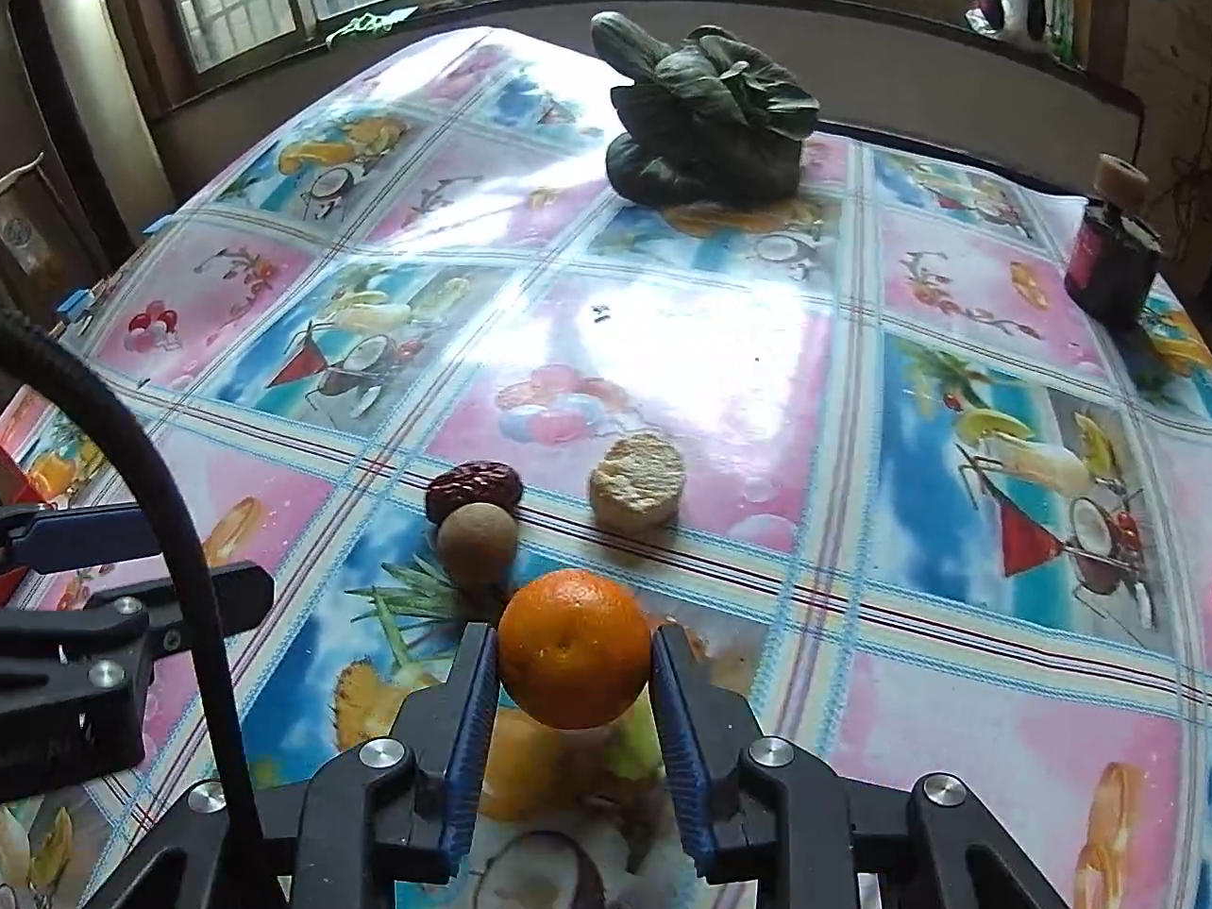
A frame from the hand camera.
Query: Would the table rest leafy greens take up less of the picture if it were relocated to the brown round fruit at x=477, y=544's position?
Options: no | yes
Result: no
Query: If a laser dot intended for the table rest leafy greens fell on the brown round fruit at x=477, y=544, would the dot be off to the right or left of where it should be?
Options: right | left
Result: left
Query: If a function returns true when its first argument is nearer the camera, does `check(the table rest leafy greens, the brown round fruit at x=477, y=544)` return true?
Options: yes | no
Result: no
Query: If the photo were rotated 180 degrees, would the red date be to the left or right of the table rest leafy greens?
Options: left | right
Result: right
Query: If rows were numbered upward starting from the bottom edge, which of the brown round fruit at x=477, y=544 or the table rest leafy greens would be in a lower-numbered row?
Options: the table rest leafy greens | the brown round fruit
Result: the brown round fruit
